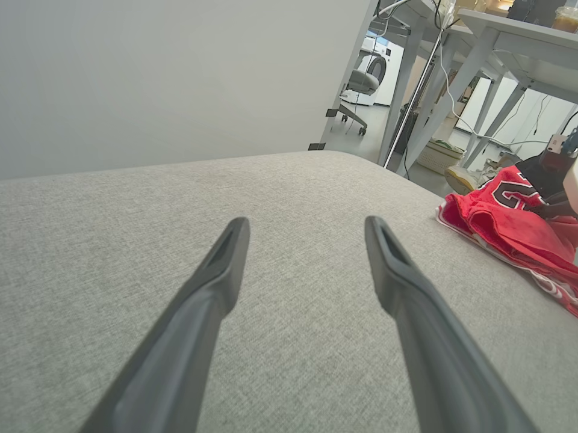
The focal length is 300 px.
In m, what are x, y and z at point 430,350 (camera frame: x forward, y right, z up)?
(0.063, 0.030, -0.029)

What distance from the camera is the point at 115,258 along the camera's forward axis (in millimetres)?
168

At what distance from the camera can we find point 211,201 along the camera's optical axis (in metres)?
0.250

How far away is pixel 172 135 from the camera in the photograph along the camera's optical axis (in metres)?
0.497

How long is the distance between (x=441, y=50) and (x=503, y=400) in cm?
145.1

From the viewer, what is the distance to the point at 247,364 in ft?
0.450

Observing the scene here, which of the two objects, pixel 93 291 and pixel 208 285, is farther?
pixel 93 291

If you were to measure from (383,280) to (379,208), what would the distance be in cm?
27.4

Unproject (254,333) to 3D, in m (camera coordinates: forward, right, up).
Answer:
(0.152, -0.018, -0.060)

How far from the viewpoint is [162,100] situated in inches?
17.88

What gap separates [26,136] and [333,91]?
596 millimetres

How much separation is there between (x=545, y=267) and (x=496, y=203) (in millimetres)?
87

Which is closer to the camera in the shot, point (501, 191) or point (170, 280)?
point (170, 280)

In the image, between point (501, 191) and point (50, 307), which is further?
point (501, 191)

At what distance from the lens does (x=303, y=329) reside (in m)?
0.163

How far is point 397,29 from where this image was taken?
115.0 cm

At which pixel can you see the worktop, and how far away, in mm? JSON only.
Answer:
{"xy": [91, 240], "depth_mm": 174}

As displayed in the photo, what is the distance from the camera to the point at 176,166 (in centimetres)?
29.6
